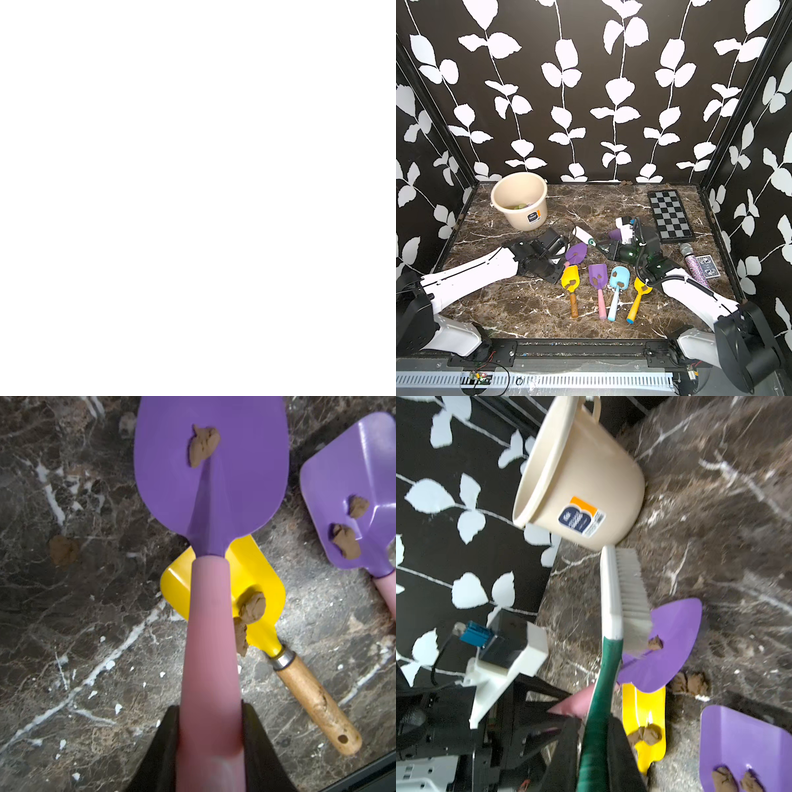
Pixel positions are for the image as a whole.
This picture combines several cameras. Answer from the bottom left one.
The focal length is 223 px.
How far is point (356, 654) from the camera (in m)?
0.19
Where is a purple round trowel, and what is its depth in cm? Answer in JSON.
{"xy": [211, 509], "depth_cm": 10.5}
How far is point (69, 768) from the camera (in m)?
0.08
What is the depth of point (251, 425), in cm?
10.5
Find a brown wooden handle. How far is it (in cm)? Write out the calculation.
Pixel: (318, 703)
Endpoints: (305, 711), (328, 693)
Size in pixels = sqrt((328 - 305)^2 + (711 - 693)^2) = 29 px
Real size ≈ 2.1 cm
Distance = focal length * real size / size in pixels = 223 * 2.1 / 29 = 16.1 cm
